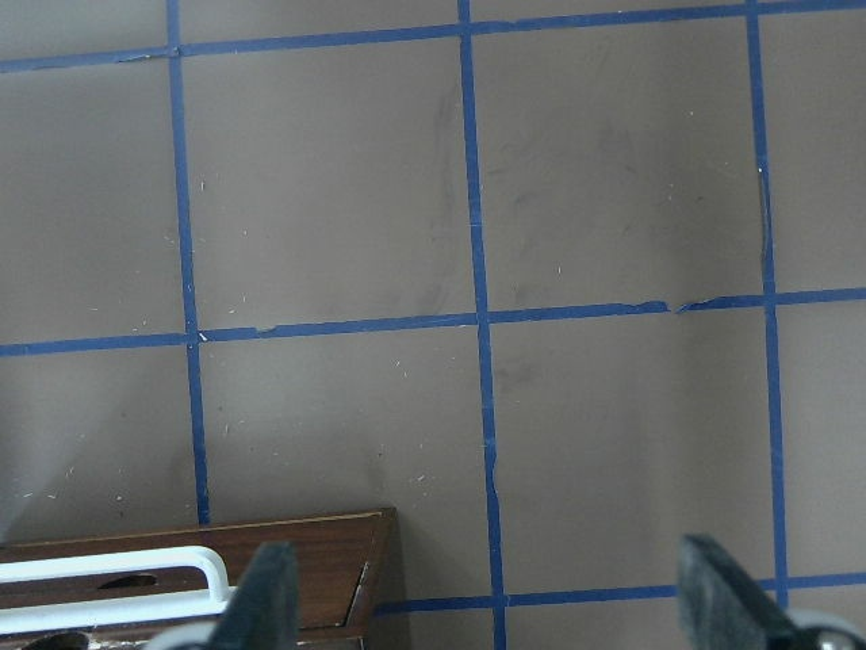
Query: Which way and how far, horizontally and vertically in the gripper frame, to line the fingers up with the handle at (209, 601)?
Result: 15.0 centimeters to the left, then 13.0 centimeters down.
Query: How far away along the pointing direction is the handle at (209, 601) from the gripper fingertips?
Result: About 20.4 centimeters.
